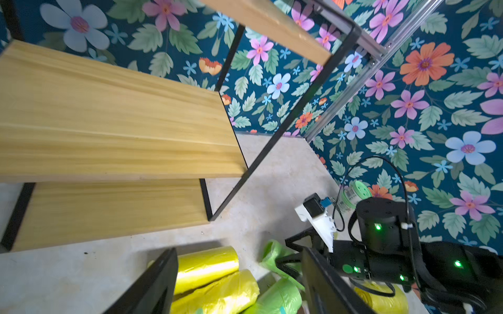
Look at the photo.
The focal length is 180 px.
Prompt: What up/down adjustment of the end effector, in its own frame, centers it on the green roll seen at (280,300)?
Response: Down 23.9 centimeters

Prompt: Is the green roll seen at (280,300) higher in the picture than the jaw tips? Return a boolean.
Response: False

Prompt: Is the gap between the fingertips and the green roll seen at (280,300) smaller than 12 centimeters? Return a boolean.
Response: False

